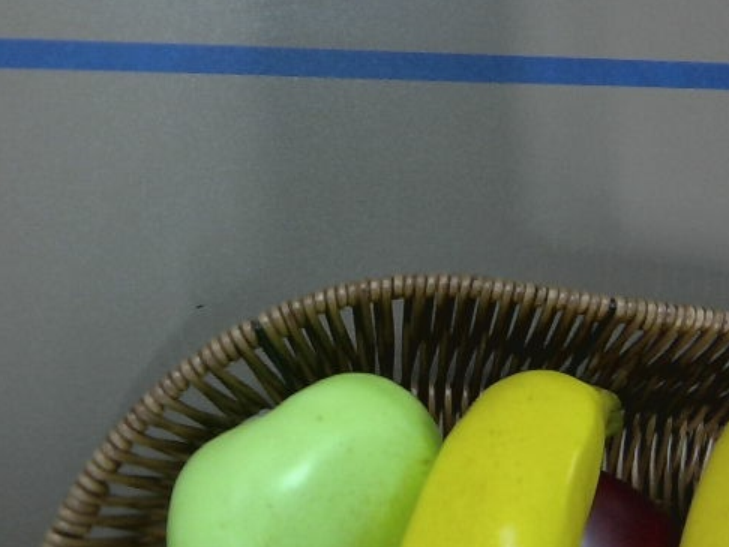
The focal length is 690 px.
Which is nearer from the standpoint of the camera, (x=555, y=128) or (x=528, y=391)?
(x=528, y=391)

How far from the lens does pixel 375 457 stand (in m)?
0.167

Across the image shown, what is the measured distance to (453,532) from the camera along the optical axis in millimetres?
146

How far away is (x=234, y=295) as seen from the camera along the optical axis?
0.774ft

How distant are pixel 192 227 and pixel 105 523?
0.095 meters

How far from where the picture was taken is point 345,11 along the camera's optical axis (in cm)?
24.3

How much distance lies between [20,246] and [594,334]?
0.187 m

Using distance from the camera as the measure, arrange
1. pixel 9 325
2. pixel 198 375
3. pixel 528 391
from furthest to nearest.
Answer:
pixel 9 325, pixel 198 375, pixel 528 391

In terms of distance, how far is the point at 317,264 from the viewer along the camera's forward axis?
0.781ft

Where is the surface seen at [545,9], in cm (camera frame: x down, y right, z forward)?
(-9.6, 6.6, 24.7)

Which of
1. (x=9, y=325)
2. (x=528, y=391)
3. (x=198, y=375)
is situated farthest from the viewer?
(x=9, y=325)

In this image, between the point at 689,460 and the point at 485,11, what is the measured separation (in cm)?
17.4

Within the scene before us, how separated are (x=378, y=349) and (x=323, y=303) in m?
0.030

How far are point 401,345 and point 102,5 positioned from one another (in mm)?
152

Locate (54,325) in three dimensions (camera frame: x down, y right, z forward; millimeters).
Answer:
(17, -101, 232)

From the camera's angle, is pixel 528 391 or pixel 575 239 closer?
pixel 528 391

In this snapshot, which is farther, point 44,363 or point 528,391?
point 44,363

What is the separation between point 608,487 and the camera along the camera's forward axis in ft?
0.621

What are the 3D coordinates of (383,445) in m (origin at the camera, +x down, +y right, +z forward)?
(0.042, 0.005, 0.168)

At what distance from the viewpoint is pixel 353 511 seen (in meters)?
0.165

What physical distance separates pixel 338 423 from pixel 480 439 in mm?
35

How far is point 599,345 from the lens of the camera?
0.703ft

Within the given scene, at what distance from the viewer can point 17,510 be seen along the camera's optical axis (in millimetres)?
229
